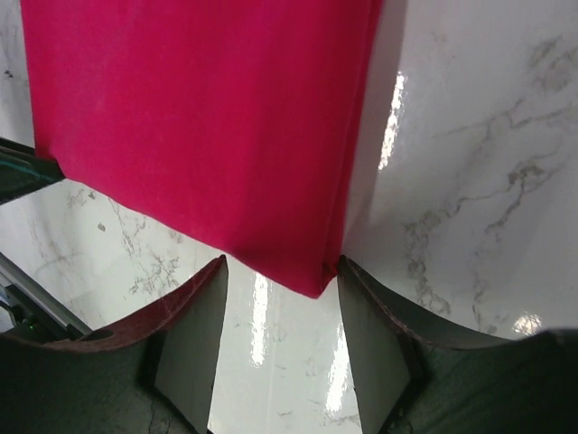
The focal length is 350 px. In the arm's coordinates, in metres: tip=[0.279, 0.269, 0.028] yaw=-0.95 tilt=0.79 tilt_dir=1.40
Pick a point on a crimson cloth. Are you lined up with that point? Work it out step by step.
Crimson cloth: at (209, 113)
Where the gripper would land if lowered straight down: (289, 262)
Gap right in the image: about -0.040 m
Gap up in the image: about 0.061 m
Image right, in the arm's axes = (cos(yaw), sin(yaw)) = (cos(-0.95), sin(-0.95)) = (0.582, -0.813)
Image up, in the arm's axes = (-sin(yaw), cos(yaw)) = (0.813, 0.582)
Move = gap right * image right + gap up * image up = -0.040 * (0.582, -0.813) + 0.061 * (0.813, 0.582) = (0.026, 0.068) m
New position = tip + move = (0.279, 0.269) + (0.026, 0.068) = (0.305, 0.337) m
Distance to move = sqrt(0.026^2 + 0.068^2) = 0.073 m
Lined up (within 0.02 m)? 0.073 >= 0.02, so no
